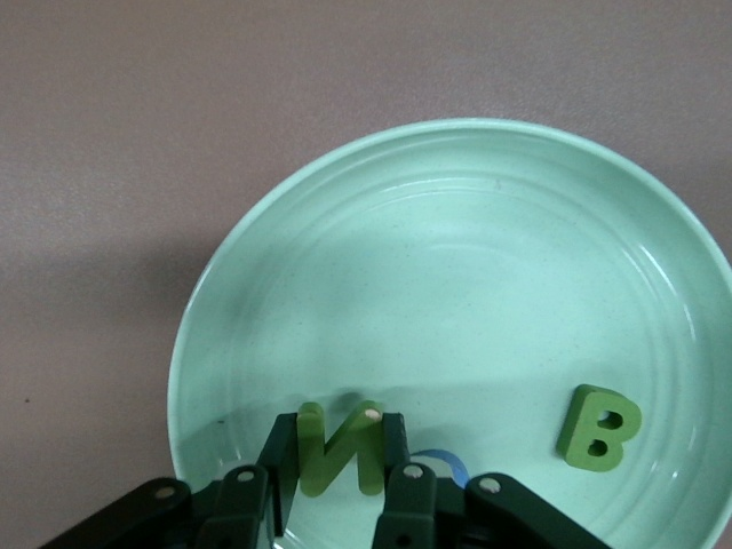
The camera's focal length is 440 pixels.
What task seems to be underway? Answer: Picking up or placing letters on a plate.
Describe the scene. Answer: A black gripper holds a green letter, which looks like an N or M, over a round light green plate. A green letter B lies on the right side of the plate, and part of a blue curved object shows behind the gripper. The plate sits on a plain brownish-grey surface.
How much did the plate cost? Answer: Can't tell from the photo.
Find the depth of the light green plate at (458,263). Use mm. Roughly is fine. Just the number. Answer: 162
